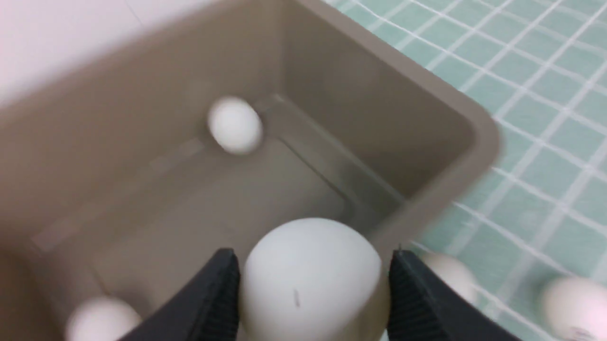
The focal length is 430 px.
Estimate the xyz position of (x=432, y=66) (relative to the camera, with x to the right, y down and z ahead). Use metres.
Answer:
(0.124, -0.107, 0.418)

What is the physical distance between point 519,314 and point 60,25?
0.42 m

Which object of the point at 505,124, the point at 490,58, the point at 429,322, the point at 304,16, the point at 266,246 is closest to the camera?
the point at 429,322

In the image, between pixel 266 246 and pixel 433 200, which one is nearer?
pixel 266 246

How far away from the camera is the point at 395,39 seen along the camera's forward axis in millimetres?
439

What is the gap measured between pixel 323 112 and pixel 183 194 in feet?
0.42

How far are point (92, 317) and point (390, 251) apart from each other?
176mm

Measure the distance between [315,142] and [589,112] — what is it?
256 mm

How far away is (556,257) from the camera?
300 mm

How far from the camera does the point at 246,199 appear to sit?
31.4cm

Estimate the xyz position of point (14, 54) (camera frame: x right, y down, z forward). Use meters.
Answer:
(-0.246, -0.103, 0.362)

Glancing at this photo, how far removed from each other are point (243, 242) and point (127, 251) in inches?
3.01

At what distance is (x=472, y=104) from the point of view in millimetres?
255

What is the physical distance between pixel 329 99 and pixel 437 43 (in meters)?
0.17

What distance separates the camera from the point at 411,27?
45.3cm

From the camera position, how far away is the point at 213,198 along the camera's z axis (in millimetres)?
314

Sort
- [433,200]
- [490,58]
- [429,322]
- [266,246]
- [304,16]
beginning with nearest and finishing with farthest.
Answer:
1. [429,322]
2. [266,246]
3. [433,200]
4. [304,16]
5. [490,58]

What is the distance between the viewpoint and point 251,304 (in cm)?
10.0

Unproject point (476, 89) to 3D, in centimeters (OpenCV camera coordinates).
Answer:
(16.0, -8.1, 40.2)

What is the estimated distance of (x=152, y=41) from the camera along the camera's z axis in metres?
0.31

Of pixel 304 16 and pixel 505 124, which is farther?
pixel 505 124

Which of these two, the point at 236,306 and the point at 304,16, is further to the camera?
the point at 304,16

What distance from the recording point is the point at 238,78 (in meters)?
0.37
